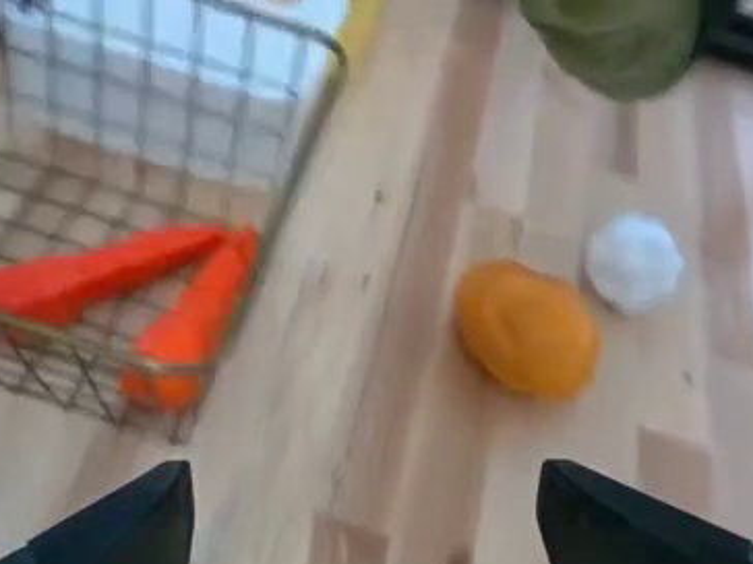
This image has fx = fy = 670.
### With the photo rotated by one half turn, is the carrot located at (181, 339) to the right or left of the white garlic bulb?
right

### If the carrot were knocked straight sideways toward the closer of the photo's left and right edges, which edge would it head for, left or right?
left

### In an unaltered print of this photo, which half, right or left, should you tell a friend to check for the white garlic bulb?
right

